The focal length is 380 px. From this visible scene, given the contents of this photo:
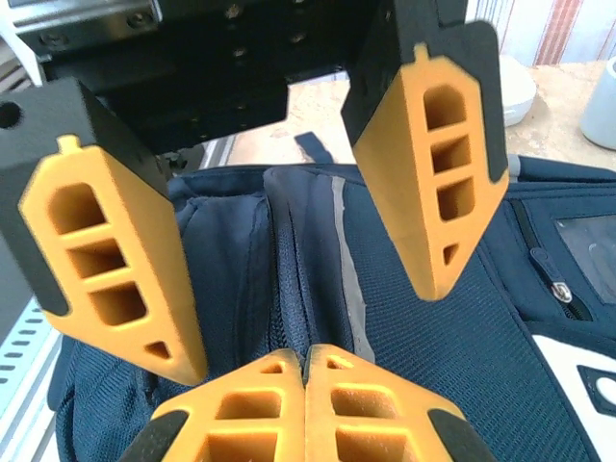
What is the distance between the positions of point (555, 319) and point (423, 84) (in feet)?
0.68

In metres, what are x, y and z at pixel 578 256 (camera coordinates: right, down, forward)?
(0.187, 0.018, 0.258)

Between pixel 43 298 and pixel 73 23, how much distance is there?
0.06 m

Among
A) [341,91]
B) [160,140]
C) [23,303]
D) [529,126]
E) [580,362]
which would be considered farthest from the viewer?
[341,91]

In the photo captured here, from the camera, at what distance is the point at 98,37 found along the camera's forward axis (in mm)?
74

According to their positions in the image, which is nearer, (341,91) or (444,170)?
(444,170)

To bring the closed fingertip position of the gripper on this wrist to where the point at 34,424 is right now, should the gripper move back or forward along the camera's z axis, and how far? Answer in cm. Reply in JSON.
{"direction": "forward", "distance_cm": 18.3}

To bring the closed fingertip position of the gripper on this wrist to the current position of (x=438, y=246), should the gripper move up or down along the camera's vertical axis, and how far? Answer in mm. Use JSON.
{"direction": "up", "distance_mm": 32}

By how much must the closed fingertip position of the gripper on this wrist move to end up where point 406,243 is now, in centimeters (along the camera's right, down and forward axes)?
(2.5, -3.2, 0.9)

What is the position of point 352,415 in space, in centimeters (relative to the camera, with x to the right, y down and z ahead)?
(0.8, 3.6, 7.4)

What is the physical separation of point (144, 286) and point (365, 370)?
0.05 meters

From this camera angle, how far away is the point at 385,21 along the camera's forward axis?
79 mm

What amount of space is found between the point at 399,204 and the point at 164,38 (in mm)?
67

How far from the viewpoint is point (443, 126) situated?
87 mm

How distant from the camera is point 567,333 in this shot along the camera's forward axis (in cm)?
21.5

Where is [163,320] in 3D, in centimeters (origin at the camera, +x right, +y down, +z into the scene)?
(-3.4, 2.1, 8.8)

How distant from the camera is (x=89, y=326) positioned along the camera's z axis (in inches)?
3.29

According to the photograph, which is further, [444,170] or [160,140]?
[160,140]

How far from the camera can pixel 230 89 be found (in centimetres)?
9.9

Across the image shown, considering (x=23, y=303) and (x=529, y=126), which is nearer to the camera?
(x=23, y=303)

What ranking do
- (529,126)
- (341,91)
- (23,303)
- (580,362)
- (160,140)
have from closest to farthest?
(160,140) → (580,362) → (23,303) → (529,126) → (341,91)

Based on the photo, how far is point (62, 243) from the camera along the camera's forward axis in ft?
0.26

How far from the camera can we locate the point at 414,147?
0.08m

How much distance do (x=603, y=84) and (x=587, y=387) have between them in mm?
329

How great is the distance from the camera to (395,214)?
0.10 m

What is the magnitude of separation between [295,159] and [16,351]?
332mm

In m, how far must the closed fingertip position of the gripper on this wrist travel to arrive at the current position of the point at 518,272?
0.21
